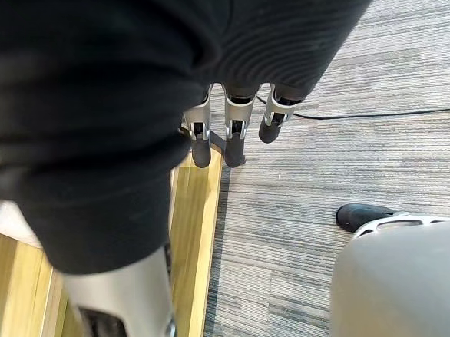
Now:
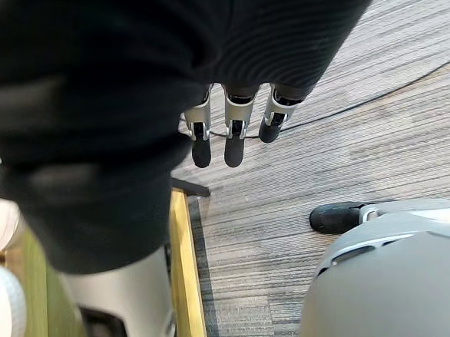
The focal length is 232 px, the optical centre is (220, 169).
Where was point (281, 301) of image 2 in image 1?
[284, 279]
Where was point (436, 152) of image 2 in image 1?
out of view
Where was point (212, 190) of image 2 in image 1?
[247, 160]
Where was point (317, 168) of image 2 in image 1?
[362, 165]
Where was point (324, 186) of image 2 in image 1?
[363, 186]
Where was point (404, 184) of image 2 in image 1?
[448, 206]
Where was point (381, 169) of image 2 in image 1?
[430, 184]
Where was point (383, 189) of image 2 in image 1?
[424, 205]
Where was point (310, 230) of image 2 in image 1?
[334, 224]
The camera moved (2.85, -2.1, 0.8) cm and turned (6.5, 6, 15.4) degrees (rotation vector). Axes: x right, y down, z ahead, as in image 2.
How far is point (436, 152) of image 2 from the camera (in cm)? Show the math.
In image 1: out of view, so can't triangulate
Estimated depth ~ 45.6 cm
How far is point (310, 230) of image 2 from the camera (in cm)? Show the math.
In image 1: (334, 224)
Lens distortion: small
Without the rotation = (334, 224) rotated by (-6.5, -6, -15.4) degrees = (321, 220)
Parallax in x = 321 - 310 = 11 px
Pixels from centre = 321 - 220 = 101 px
Depth = (focal length * move right - pixels from centre * move ahead) / parallax = (232 * 2.85 - 101 * 0.8) / 11 = (661.2 - 80.8) / 11 = 580.4 / 11 = 52.8 cm
